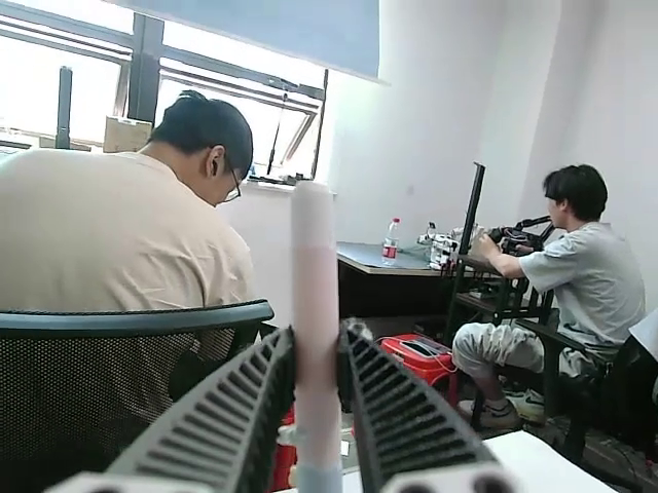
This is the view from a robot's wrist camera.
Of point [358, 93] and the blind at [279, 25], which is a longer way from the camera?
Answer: point [358, 93]
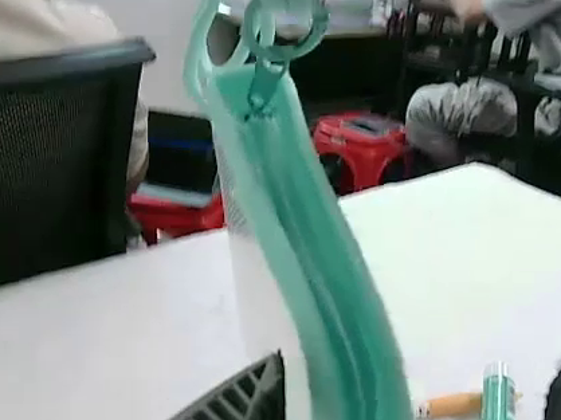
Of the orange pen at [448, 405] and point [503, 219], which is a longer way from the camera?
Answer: point [503, 219]
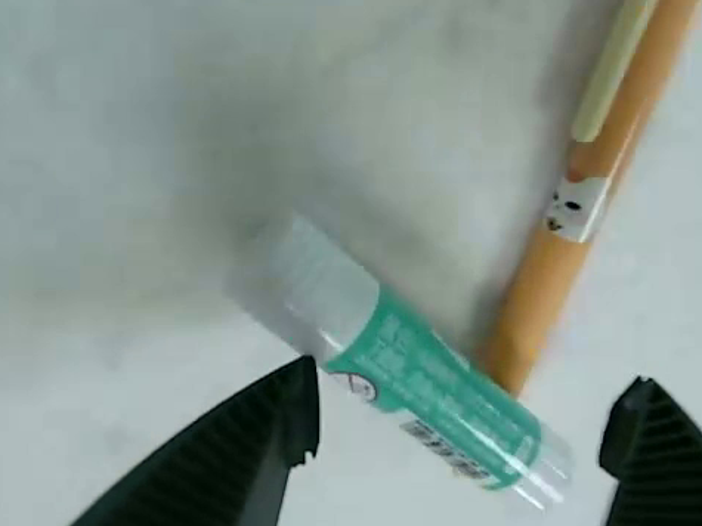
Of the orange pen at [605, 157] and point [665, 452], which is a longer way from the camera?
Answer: the orange pen at [605, 157]
